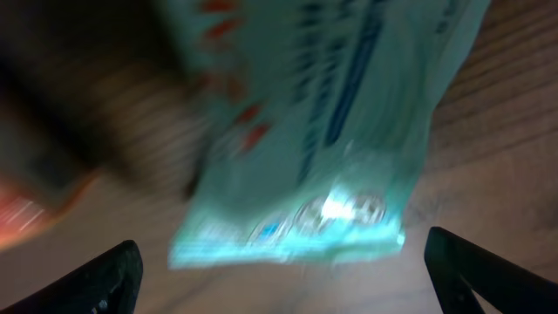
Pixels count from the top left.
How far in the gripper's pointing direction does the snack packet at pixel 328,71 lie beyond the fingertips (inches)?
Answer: roughly 0.6 in
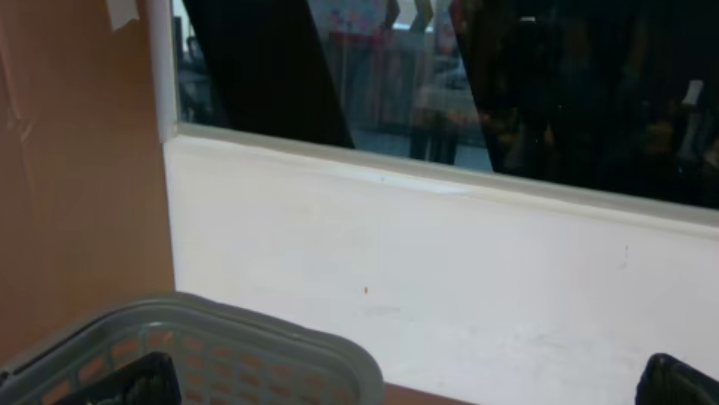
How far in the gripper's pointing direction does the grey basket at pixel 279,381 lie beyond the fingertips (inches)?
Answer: roughly 11.3 in
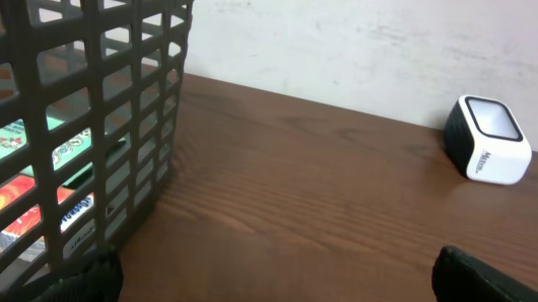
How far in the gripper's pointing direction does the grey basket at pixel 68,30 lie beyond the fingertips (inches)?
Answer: roughly 2.5 in
